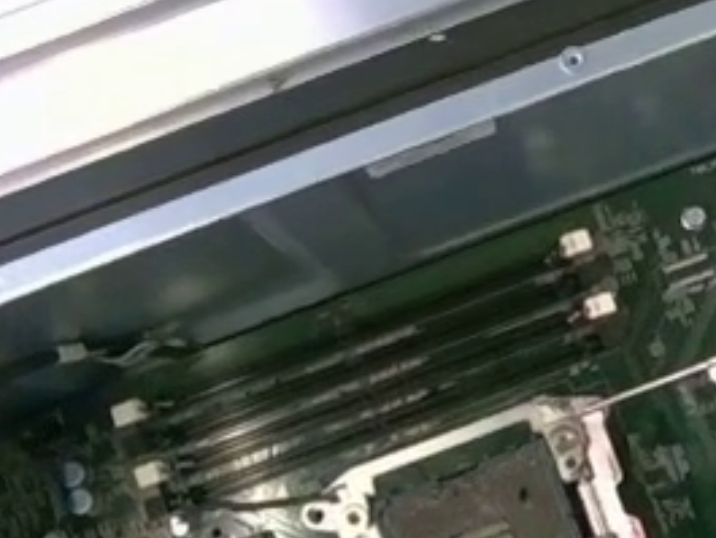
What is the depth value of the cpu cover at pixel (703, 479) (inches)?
12.7 in
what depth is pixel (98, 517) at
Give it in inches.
13.8 in
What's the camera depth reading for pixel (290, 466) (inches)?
13.5 in
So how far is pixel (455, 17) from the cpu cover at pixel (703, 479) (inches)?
7.1 in
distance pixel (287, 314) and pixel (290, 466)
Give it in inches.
1.9 in
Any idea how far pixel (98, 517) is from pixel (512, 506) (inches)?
5.2 in
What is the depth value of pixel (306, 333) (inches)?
13.7 in
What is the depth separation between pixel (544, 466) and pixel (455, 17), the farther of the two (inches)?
2.2 in
